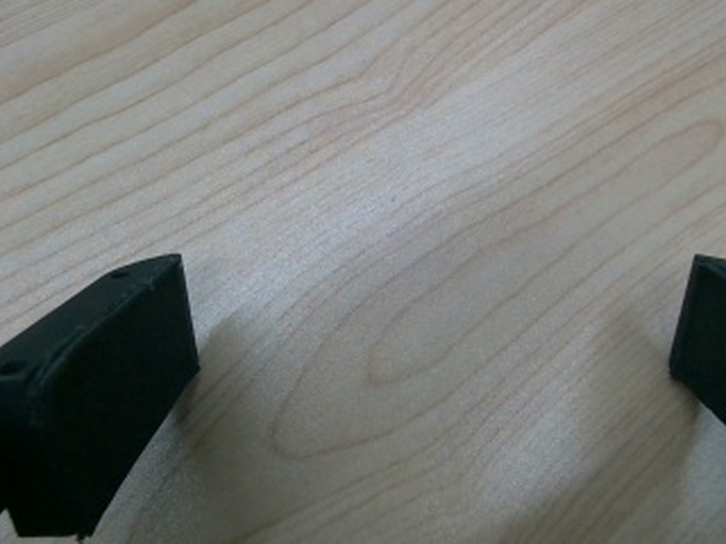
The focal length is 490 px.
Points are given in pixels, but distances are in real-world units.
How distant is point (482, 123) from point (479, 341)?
0.181ft

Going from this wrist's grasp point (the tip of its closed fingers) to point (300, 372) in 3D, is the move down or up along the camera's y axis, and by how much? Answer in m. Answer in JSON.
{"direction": "down", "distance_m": 0.018}

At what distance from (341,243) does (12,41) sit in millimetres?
109

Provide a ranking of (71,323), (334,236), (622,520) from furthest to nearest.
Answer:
(334,236) > (622,520) > (71,323)

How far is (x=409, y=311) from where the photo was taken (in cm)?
10.2

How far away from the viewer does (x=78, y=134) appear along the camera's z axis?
12.5cm

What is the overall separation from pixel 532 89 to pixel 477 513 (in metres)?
0.100

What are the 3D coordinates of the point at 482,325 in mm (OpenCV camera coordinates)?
(25, 11, 100)

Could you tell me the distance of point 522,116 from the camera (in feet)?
0.395

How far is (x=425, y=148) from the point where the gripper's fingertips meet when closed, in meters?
0.033

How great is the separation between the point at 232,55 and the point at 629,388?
12.4 cm

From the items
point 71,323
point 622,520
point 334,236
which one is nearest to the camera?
point 71,323

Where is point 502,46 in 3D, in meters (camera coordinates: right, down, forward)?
(0.037, -0.061, 0.129)

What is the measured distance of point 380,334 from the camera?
10.1cm

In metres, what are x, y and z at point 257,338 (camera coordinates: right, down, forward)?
(-0.021, 0.014, 0.102)

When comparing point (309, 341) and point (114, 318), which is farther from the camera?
point (309, 341)

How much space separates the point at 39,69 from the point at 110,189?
0.045 meters

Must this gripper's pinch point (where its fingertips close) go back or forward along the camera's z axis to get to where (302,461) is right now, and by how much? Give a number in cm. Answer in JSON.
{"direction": "back", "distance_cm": 1.9}

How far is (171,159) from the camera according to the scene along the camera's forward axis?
120mm

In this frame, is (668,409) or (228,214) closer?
(668,409)

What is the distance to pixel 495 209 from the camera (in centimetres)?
11.1

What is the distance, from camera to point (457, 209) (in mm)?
111

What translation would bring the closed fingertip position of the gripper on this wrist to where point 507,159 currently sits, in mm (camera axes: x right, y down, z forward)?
(18, -29, 5)

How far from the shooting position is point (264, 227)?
112 mm

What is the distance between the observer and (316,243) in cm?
10.9

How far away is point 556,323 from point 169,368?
0.073 m

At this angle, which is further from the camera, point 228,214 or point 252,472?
point 228,214
